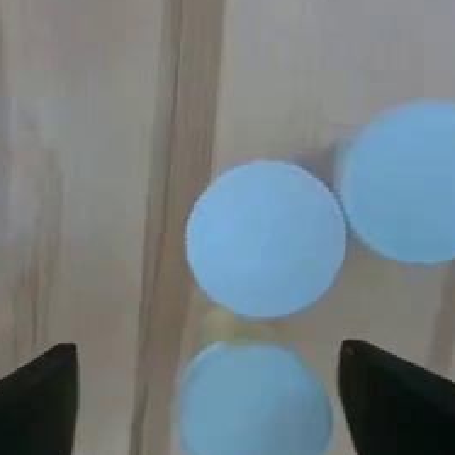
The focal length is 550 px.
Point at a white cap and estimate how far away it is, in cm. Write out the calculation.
Location: (267, 223)
Endpoints: (187, 240), (345, 240)
Span in the image = 345 - 187 = 158 px
Physical span ≈ 2.5 cm
Distance = focal length × physical span / span in the image = 550 × 2.5 / 158 = 8.7 cm
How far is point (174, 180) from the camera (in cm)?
15.0
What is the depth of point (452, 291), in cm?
14.9
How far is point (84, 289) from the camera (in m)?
0.156
